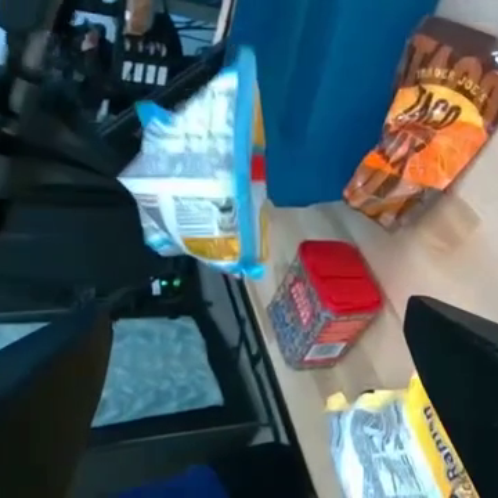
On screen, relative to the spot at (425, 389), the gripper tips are higher.
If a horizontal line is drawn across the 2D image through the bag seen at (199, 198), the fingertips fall below it.
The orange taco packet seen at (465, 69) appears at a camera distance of 9.6 in.
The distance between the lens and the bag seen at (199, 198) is 9.9 in.
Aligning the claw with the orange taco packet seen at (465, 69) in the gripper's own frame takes 4.7 in to the right and 2.4 in up.
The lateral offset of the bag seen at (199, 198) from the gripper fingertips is 1.0 in to the left.
